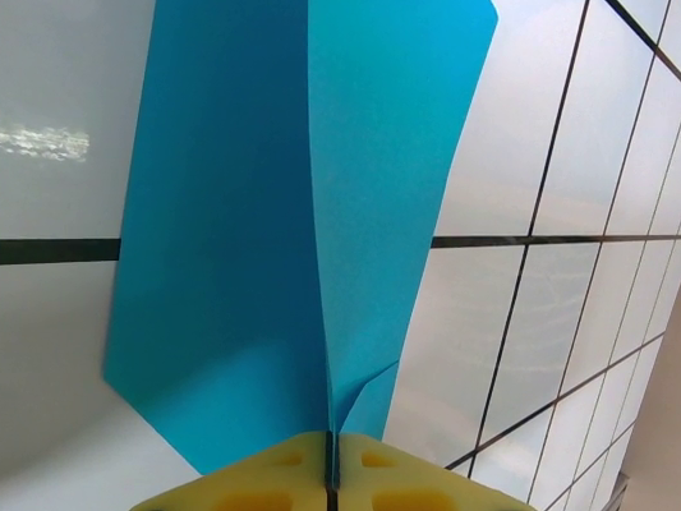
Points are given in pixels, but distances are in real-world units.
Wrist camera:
pixel 201,151 → pixel 266,176 length	1.4 cm
3D distance between pixel 228,93 and pixel 208,447	7.4 cm
front-most of pixel 412,58, pixel 222,279	Pixel 222,279
pixel 201,151 depth	9.0 cm
